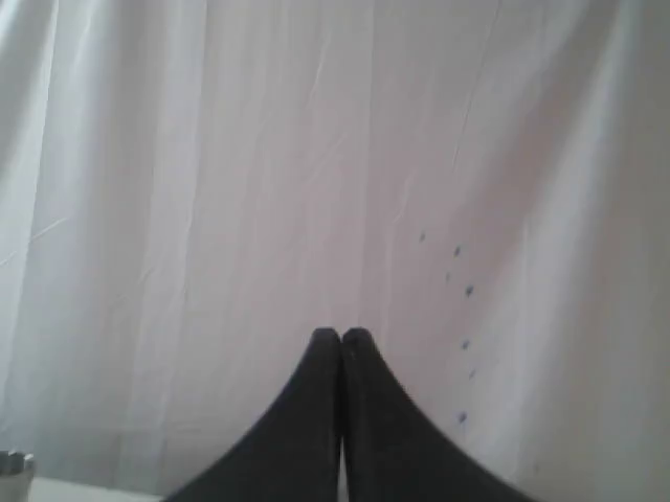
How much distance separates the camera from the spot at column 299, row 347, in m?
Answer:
0.670 metres
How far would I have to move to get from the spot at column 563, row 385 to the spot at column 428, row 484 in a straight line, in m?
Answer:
0.668 metres
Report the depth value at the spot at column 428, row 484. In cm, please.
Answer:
6.1 centimetres
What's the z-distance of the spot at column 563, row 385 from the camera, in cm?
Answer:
64.7 centimetres
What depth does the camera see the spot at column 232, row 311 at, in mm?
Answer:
677 millimetres
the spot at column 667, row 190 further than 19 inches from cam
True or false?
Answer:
true
